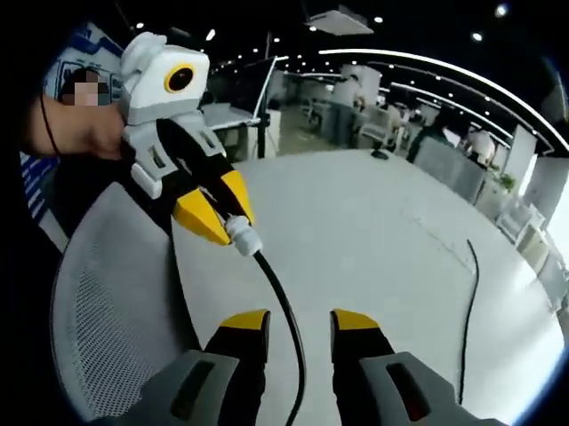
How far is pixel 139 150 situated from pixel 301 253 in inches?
11.68

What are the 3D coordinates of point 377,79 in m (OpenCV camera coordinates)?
(2.128, -3.562, 3.384)

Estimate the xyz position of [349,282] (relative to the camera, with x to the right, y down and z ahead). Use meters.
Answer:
(0.096, 0.105, 0.296)

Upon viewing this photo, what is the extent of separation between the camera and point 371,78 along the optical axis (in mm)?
3357

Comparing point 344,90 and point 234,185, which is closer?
point 234,185

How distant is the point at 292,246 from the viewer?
0.350 m

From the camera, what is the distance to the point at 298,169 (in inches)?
24.54

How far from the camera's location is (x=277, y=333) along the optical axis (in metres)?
0.221

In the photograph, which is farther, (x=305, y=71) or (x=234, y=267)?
(x=305, y=71)

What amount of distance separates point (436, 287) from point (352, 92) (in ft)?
12.187

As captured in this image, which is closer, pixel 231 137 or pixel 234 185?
pixel 234 185

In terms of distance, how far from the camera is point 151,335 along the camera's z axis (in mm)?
162

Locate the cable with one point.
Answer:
[286,311]

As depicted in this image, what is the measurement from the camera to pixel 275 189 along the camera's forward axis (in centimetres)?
50.5

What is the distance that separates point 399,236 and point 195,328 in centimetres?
45.6

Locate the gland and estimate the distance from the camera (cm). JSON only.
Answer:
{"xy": [242, 237], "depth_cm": 13.1}

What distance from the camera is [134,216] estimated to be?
9.85 inches

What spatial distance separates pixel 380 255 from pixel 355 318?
305 mm

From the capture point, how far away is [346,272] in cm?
31.3
